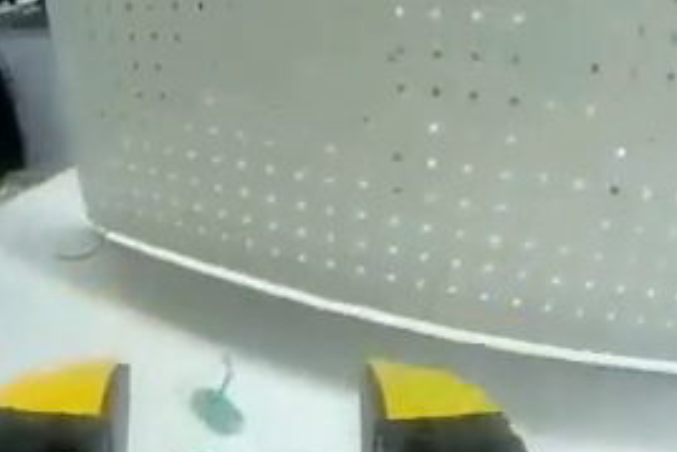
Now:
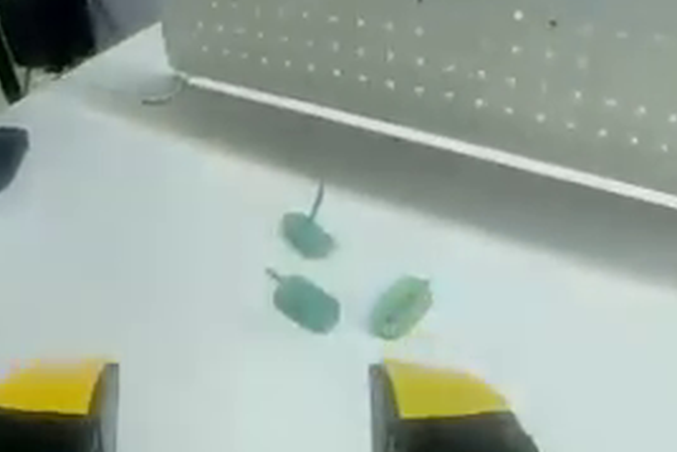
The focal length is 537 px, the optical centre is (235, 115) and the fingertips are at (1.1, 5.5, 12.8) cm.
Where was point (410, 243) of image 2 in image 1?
[318, 421]
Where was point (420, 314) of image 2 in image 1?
out of view
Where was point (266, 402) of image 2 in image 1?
out of view
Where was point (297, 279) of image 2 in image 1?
out of view
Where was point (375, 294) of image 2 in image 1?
out of view
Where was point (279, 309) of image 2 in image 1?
out of view
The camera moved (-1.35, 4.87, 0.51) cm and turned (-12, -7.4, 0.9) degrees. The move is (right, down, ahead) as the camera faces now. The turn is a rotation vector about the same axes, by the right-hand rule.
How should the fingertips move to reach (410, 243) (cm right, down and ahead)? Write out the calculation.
In image 1: (318, 421)
Lens distortion: too large to triangulate
Estimated depth ≈ 34.5 cm
Right of the camera ≈ 12.0 cm
Down from the camera ≈ 8.8 cm
Offset = (right, down, depth) - fingertips = (12.0, 8.8, 34.5) - (1.1, 5.5, 12.8) = (10.9, 3.3, 21.7) cm
Between the fingers? no
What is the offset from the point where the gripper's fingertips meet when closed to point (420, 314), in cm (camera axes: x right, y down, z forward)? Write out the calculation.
In image 1: out of view, so can't triangulate
Estimated depth ≈ 29.0 cm
Right of the camera ≈ 11.0 cm
Down from the camera ≈ 11.9 cm
Offset = (right, down, depth) - fingertips = (11.0, 11.9, 29.0) - (1.1, 5.5, 12.8) = (9.9, 6.4, 16.2) cm
Between the fingers? no
